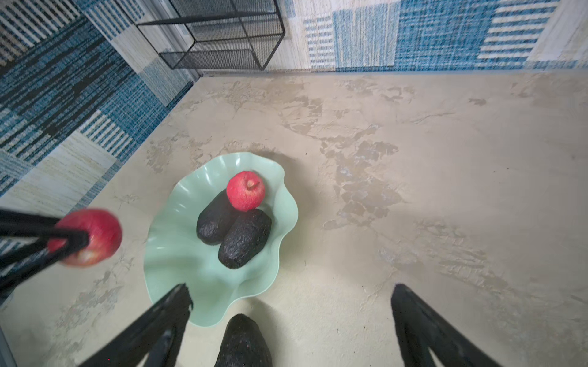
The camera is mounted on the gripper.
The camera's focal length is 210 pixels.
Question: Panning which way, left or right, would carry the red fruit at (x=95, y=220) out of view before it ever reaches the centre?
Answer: right

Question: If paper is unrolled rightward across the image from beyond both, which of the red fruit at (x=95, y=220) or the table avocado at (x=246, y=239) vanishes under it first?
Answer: the red fruit

